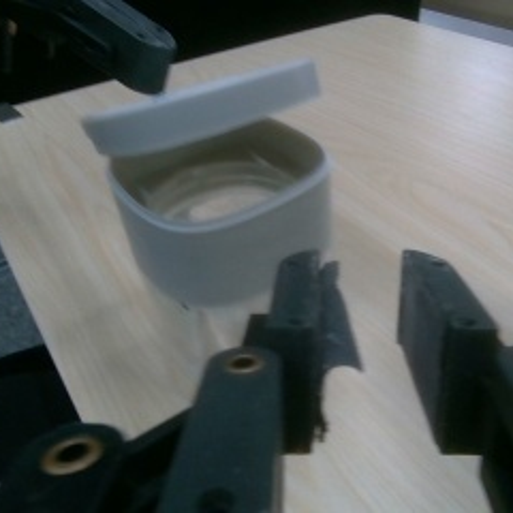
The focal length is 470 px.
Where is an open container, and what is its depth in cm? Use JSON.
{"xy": [223, 229], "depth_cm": 14.1}
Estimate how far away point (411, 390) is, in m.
0.216
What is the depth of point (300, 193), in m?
0.153
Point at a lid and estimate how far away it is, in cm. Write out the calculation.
Pixel: (201, 101)
Opposite edges: (196, 86), (210, 135)
Span in pixels = √((210 - 196)² + (135 - 86)²) = 51 px
Real span ≈ 2.2 cm
Distance from the camera = focal length × real span / span in pixels = 470 × 2.2 / 51 = 20.3 cm
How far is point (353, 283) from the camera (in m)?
0.270
